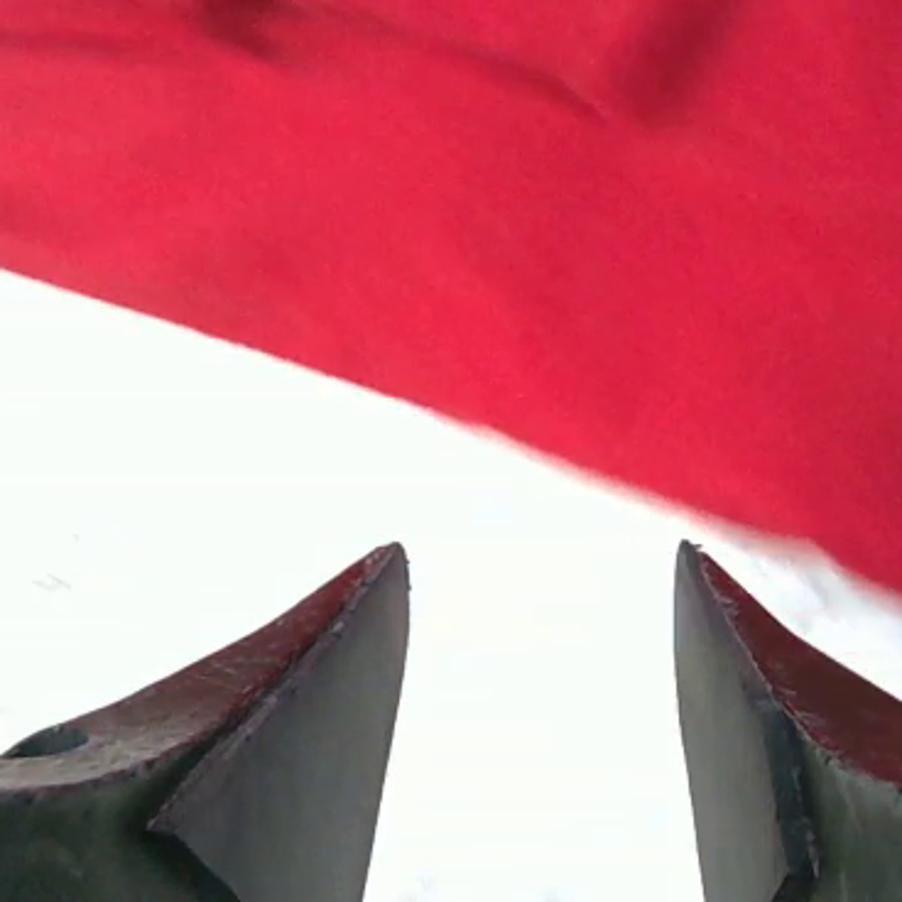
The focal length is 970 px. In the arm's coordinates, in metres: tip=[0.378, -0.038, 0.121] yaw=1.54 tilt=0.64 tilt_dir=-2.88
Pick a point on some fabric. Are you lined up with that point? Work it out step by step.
Fabric: at (788, 197)
Where the gripper would land if it went straight down: (635, 426)
Gap right in the picture ≈ 0.033 m
Gap up in the picture ≈ 0.055 m
Picture right, in the arm's axes = (cos(yaw), sin(yaw)) = (cos(1.54), sin(1.54)) = (0.031, 1.000)
Picture up, in the arm's axes = (-sin(yaw), cos(yaw)) = (-1.000, 0.031)
Move = gap right × picture right + gap up × picture up = 0.033 × (0.031, 1.000) + 0.055 × (-1.000, 0.031) = (-0.054, 0.035) m
Goal = tip + move = (0.378, -0.038) + (-0.054, 0.035) = (0.324, -0.003) m
Length of the move = √((-0.054)² + 0.035²) = 0.064 m
Lined up (within 0.02 m)? 0.064 ≥ 0.02, so no
